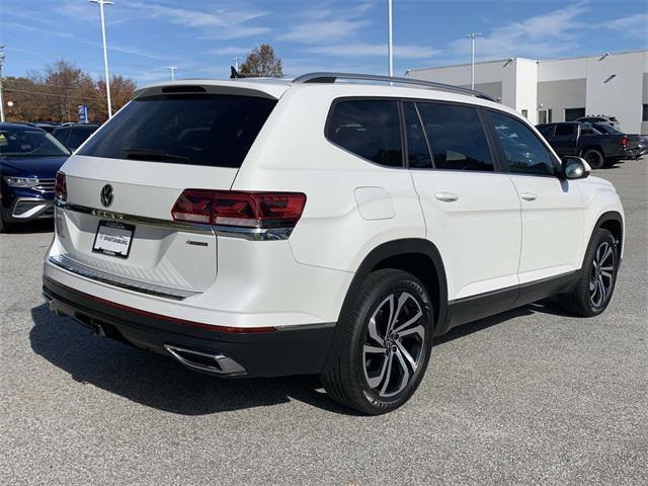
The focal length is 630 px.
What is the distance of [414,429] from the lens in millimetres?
3459

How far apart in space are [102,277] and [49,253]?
746mm

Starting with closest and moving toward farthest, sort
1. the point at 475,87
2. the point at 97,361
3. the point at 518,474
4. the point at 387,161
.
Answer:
the point at 518,474 < the point at 387,161 < the point at 97,361 < the point at 475,87

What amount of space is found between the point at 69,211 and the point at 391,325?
2002mm

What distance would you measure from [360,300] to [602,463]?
143 cm

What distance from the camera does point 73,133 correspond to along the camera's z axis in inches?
610

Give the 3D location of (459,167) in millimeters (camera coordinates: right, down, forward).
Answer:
(878, -490, 4121)

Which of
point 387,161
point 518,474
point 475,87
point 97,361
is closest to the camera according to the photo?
point 518,474

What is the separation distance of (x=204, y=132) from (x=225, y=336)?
108 cm

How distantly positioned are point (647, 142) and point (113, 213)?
29824 mm

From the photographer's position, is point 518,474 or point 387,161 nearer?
point 518,474

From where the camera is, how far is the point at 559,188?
16.4ft

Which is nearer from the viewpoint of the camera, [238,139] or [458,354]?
[238,139]

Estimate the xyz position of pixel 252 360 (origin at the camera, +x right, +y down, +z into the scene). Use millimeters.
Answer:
(-339, 560, 3012)

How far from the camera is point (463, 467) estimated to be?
3.07 metres

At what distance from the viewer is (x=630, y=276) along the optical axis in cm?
738

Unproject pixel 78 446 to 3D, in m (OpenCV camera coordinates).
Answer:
(-1.23, 1.02, 3.19)

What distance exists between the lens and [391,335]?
11.9 feet

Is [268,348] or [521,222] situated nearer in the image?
[268,348]

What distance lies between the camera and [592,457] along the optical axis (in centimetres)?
319

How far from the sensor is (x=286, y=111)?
3.20 metres

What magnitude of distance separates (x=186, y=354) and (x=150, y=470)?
56 cm

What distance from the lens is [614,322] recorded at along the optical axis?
5582mm
